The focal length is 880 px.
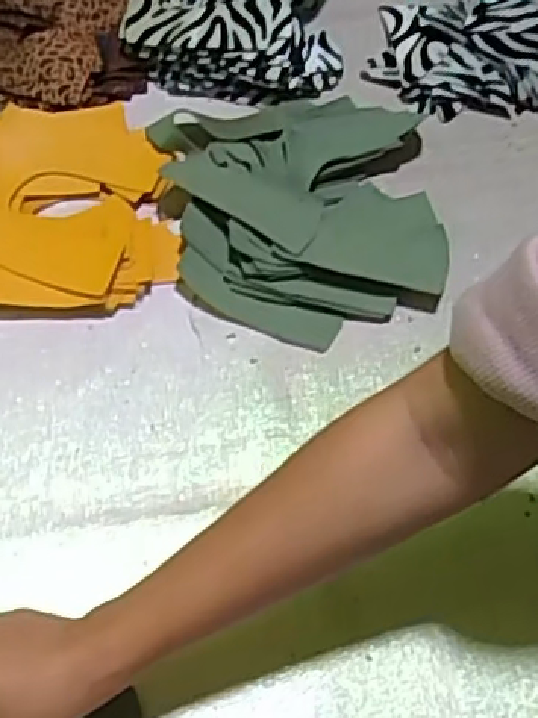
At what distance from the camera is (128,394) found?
23.16 inches

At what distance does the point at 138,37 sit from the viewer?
0.696 metres

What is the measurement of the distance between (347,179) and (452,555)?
29.0 cm

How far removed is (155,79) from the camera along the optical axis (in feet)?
2.329

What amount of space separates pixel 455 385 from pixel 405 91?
15.42 inches

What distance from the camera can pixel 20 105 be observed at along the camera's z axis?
685mm

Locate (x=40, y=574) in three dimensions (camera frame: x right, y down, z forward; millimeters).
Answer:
(-136, 128, 526)

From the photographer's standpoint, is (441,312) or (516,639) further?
(441,312)

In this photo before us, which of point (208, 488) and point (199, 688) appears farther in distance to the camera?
point (208, 488)

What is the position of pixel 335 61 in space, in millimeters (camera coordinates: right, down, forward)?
(54, -243, 706)

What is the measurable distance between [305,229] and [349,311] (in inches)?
2.54

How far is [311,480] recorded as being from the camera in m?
0.417

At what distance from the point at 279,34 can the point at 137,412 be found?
1.046ft

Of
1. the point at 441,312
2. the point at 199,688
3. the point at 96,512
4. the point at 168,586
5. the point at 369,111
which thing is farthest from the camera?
the point at 369,111

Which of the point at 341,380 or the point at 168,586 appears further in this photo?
the point at 341,380

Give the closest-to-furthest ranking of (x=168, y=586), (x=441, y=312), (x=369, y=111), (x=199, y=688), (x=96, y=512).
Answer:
(x=168, y=586), (x=199, y=688), (x=96, y=512), (x=441, y=312), (x=369, y=111)

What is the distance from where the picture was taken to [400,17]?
742mm

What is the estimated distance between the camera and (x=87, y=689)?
0.426 metres

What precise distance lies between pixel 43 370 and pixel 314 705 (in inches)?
10.84

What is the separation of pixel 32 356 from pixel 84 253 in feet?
0.269

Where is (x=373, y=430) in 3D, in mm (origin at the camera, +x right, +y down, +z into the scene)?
(48, 33, 410)

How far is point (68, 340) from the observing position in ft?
1.991

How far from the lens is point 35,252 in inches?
24.30
